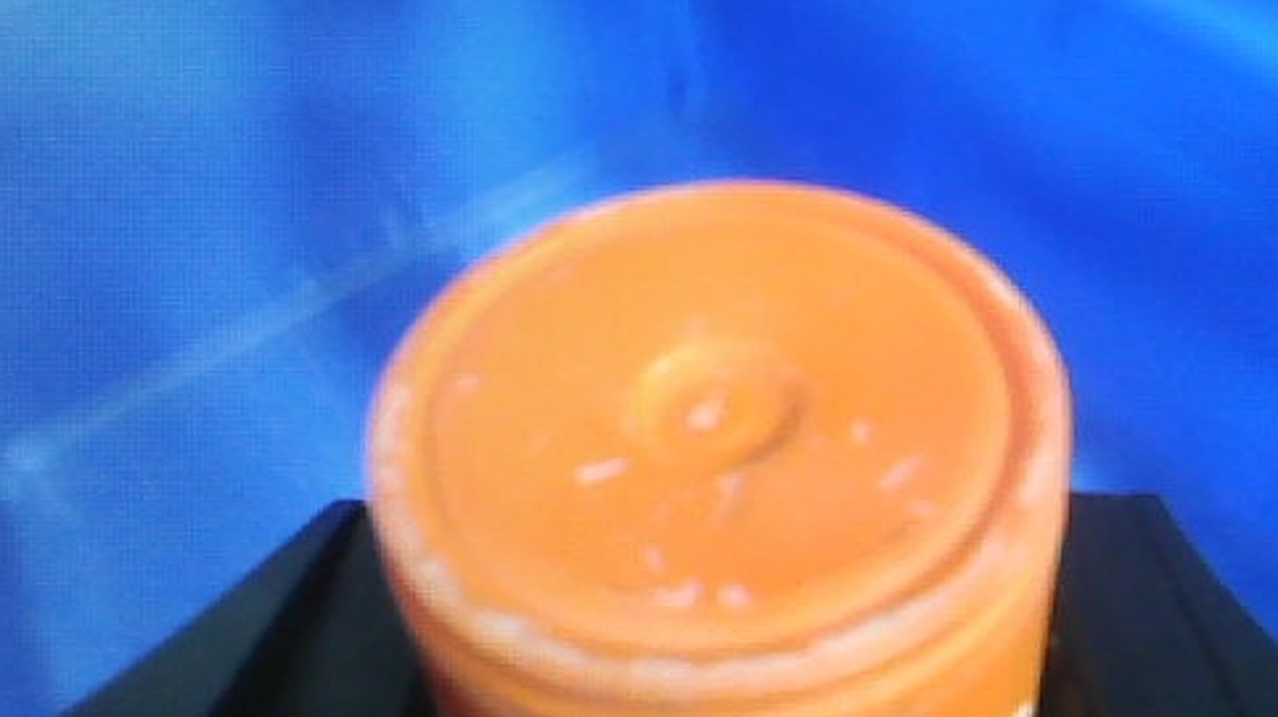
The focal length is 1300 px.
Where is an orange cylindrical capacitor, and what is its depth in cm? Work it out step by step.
Position in the image: (723, 506)
Opposite edges: (379, 542), (1062, 542)
Size in pixels = 1062 - 379 = 683 px
True size ~ 4.2 cm
Distance = focal length * true size / size in pixels = 1300 * 4.2 / 683 = 8.0 cm
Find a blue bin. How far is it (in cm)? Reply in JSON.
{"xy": [1231, 136], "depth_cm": 29.2}
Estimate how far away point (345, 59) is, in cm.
41.7
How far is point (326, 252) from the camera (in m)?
0.451
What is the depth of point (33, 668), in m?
0.375
